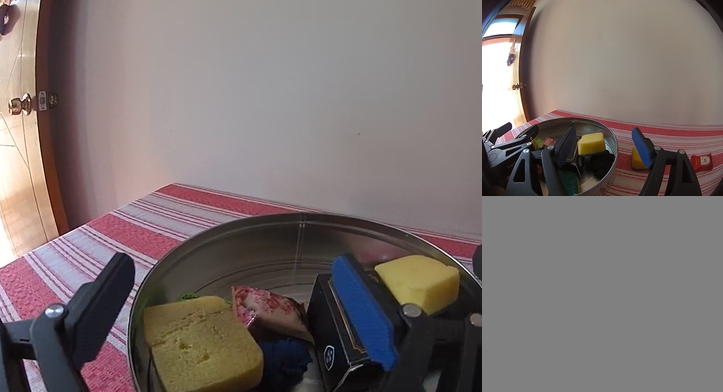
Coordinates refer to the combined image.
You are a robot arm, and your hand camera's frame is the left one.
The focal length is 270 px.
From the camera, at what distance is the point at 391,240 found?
0.684 feet

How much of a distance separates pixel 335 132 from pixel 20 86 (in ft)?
2.804

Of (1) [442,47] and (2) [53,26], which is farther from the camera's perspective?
(2) [53,26]

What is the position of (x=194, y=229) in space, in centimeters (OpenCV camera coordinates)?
(-6.5, 4.7, 36.7)

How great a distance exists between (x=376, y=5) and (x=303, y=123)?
0.784 feet

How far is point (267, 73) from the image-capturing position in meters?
0.411

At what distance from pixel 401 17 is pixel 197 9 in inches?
14.47

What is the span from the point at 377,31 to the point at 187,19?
35.2 cm

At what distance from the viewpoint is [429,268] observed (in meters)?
0.171

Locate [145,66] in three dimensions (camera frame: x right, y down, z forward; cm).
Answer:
(-21.1, -28.2, 51.1)

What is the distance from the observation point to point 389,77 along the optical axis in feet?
1.078

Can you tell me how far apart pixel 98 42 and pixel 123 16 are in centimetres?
11.3

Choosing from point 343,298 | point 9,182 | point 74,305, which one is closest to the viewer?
point 74,305

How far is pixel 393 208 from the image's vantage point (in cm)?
39.1

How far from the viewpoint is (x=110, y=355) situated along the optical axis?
0.159m

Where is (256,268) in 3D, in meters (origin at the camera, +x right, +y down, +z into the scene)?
(0.014, 0.065, 0.231)

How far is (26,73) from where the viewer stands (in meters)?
0.516

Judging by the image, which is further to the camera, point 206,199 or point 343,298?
point 206,199

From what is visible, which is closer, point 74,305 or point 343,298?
point 74,305

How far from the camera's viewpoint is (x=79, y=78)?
61.9cm

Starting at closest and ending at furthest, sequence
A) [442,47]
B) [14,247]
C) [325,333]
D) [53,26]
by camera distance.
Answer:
[325,333] < [442,47] < [53,26] < [14,247]

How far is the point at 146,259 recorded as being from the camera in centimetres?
29.0

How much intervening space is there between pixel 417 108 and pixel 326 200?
0.219 m
